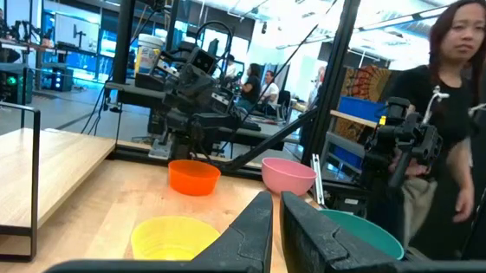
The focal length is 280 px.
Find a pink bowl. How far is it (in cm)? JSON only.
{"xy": [288, 176], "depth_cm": 65.6}
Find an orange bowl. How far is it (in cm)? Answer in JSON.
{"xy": [194, 169], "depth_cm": 67.4}
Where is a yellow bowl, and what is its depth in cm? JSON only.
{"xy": [171, 238], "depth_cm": 40.3}
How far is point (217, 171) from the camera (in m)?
0.661
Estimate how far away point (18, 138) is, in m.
0.565
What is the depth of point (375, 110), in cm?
176.5
